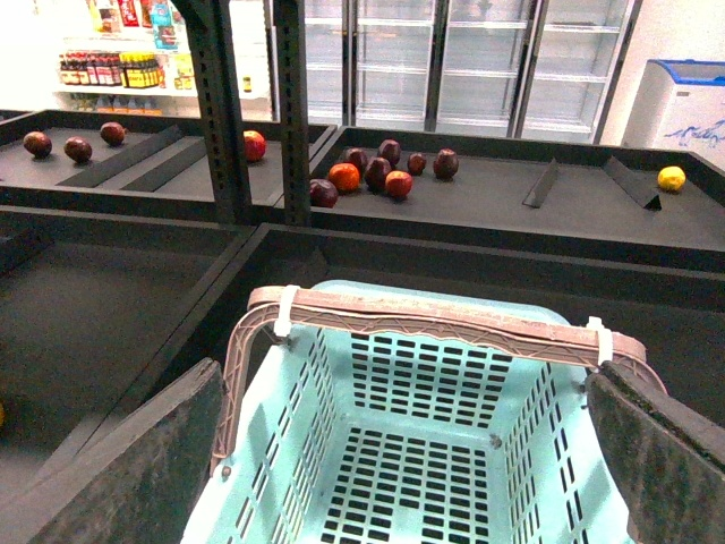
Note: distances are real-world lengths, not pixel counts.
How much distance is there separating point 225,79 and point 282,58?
131mm

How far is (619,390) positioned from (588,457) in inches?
12.12

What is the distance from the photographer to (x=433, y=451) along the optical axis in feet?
1.808

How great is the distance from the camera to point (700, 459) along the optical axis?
70mm

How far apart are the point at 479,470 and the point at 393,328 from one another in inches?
12.60

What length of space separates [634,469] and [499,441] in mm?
514

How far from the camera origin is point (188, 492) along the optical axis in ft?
0.276

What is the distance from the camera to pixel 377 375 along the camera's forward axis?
554mm

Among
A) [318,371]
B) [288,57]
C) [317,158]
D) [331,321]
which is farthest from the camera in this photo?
[317,158]

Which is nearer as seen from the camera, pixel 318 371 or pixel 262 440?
pixel 262 440

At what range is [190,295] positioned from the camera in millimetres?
715

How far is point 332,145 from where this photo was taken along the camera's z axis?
1.439 meters

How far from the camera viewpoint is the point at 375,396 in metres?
0.573

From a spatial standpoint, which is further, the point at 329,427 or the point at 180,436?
the point at 329,427

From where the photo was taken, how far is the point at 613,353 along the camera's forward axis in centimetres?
28.2

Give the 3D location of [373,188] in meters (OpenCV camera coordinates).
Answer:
(0.032, -0.255, 1.295)

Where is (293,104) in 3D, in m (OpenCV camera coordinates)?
(-0.119, -0.303, 0.790)

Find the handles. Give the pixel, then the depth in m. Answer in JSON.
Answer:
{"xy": [441, 320], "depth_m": 0.293}

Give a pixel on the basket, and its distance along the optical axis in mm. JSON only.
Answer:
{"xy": [418, 452], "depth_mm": 551}
